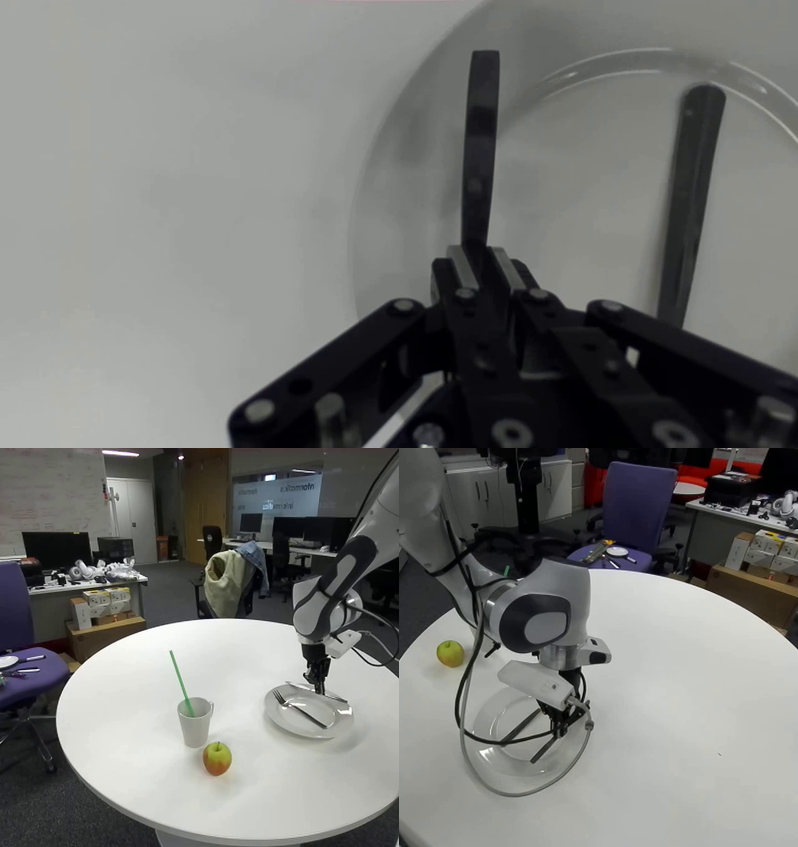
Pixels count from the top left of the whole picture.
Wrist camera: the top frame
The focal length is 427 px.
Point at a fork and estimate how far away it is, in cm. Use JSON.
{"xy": [688, 205], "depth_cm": 19.3}
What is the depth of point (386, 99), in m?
0.207
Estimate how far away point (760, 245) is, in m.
0.194
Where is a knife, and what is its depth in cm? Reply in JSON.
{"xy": [480, 149], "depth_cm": 16.8}
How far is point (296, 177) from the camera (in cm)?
21.5
